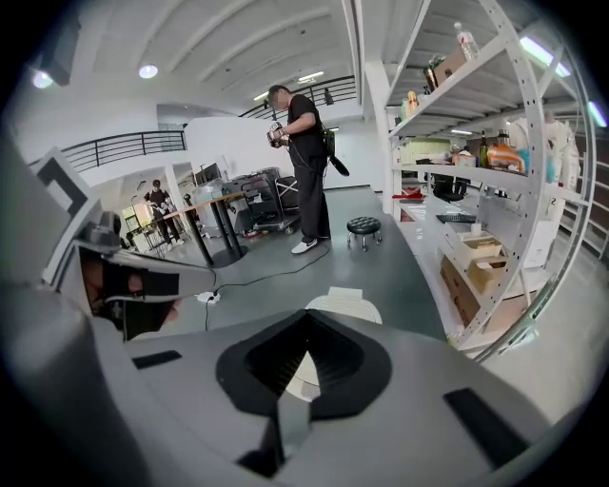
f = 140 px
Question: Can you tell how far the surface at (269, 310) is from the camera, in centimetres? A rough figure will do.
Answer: 88 centimetres.

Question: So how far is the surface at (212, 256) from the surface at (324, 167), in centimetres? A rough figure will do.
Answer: 182 centimetres.

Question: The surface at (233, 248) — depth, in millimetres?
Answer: 1909 millimetres.

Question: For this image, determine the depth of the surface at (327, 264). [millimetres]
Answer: 1211 millimetres.

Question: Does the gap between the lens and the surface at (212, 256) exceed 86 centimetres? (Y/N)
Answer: Y.

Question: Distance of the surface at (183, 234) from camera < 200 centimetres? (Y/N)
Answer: N.

